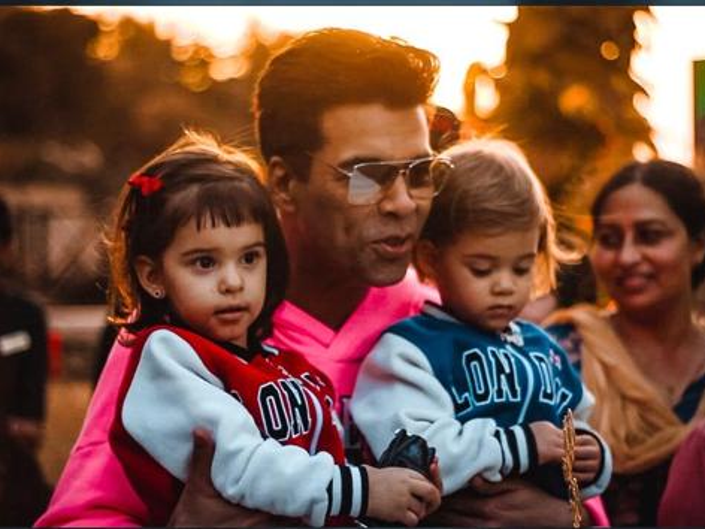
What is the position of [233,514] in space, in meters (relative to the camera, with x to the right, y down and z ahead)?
(-0.22, 0.46, 2.86)

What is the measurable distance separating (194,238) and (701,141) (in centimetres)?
162

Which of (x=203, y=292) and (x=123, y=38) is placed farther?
(x=123, y=38)

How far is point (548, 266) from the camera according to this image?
3333mm

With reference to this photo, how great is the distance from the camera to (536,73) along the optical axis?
3.77 m

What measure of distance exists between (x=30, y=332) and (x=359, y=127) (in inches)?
78.9

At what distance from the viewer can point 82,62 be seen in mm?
4295

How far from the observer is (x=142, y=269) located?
293cm

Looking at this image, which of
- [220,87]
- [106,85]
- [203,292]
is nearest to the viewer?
[203,292]

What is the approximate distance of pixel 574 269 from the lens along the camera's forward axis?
12.2 feet

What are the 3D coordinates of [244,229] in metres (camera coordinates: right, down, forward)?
(-0.21, -0.07, 2.91)

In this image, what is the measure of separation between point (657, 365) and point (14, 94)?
2.63 metres

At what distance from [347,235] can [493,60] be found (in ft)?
2.40

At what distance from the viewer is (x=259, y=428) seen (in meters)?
2.83

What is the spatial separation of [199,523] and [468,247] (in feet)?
2.63

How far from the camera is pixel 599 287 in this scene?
3.86m

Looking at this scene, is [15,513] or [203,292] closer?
[203,292]

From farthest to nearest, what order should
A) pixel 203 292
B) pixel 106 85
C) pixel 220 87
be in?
pixel 106 85 → pixel 220 87 → pixel 203 292

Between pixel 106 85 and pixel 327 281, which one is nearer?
pixel 327 281

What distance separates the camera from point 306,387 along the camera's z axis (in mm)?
2941

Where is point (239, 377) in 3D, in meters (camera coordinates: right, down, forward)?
(-0.21, 0.21, 2.84)

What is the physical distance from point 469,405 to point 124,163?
1182mm

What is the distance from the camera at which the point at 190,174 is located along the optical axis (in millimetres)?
2923
